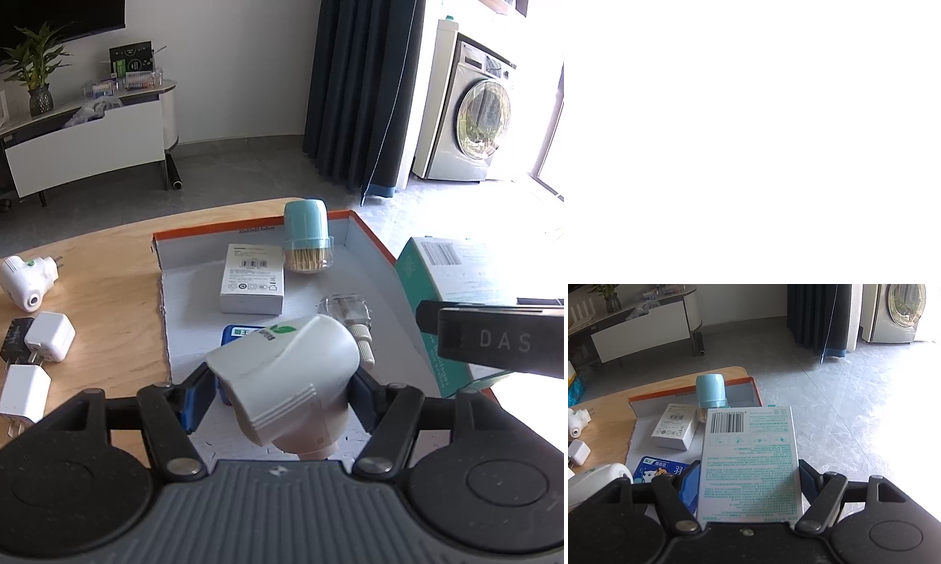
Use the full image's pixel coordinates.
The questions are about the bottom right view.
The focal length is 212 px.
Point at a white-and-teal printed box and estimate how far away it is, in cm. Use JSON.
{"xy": [749, 455], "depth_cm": 13.1}
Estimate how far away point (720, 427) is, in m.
0.145
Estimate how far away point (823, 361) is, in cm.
120.7
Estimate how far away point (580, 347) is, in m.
1.199
